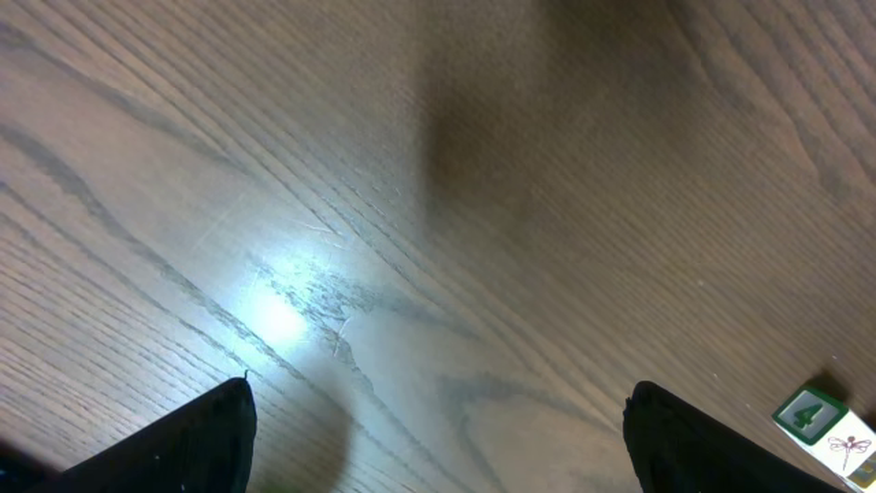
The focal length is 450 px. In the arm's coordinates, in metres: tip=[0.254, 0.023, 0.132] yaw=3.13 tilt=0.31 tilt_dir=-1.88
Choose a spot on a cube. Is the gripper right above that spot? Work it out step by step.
Cube: at (826, 429)
Going straight down, the gripper lands at: (414, 268)
Gap right in the picture ≈ 0.222 m
Gap up in the picture ≈ -0.085 m
Picture right, in the arm's axes = (cos(yaw), sin(yaw)) = (cos(3.13), sin(3.13)) = (-1.000, 0.012)
Picture up, in the arm's axes = (-sin(yaw), cos(yaw)) = (-0.012, -1.000)
Move = gap right × picture right + gap up × picture up = 0.222 × (-1.000, 0.012) + (-0.085) × (-0.012, -1.000) = (-0.221, 0.088) m
Target = tip + move = (0.254, 0.023) + (-0.221, 0.088) = (0.033, 0.111) m
Length of the move = √((-0.221)² + 0.088²) = 0.238 m
Lined up (within 0.02 m)? 0.238 ≥ 0.02, so no
